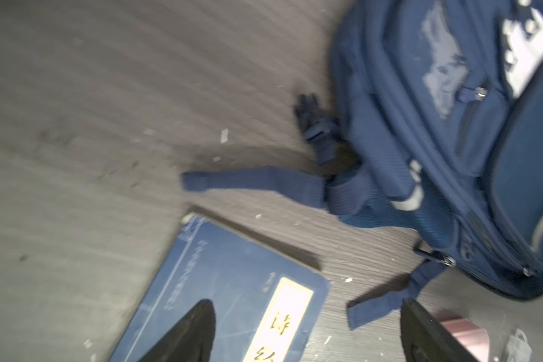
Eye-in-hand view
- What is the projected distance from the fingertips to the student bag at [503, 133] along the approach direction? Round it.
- Around 18 cm
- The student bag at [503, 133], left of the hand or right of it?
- Right
